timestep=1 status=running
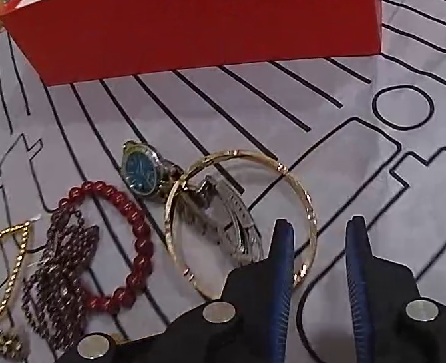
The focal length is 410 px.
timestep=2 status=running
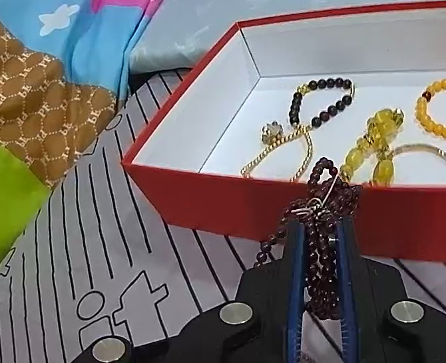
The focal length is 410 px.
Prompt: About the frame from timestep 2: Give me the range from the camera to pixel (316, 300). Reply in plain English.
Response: In camera coordinates, pixel (316, 300) has a depth of 0.132m.

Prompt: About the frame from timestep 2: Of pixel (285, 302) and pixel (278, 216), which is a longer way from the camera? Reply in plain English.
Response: Out of pixel (285, 302) and pixel (278, 216), the one further from the camera is pixel (278, 216).

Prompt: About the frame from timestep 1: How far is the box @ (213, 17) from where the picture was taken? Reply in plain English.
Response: The box @ (213, 17) is at a depth of 0.187m.

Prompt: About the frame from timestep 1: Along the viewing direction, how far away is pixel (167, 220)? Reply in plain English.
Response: Measured from the camera, pixel (167, 220) is 0.165m away.

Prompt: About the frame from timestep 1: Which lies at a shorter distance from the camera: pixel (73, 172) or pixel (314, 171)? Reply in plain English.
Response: Weighing pixel (73, 172) against pixel (314, 171) for camera distance, the nearer is pixel (314, 171).

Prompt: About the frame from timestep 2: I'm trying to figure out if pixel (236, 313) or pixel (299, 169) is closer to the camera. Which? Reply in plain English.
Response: Of pixel (236, 313) and pixel (299, 169), the one in front from the camera's view is pixel (236, 313).

